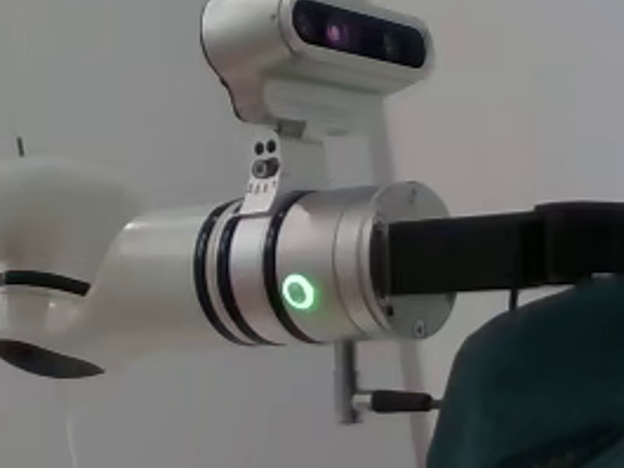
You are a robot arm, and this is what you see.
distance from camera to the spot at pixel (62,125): 154.7 cm.
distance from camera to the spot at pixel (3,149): 153.8 cm.
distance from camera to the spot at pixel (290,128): 53.8 cm.
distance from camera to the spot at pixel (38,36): 154.5 cm.
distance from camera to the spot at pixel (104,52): 155.5 cm.
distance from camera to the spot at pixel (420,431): 159.5 cm.
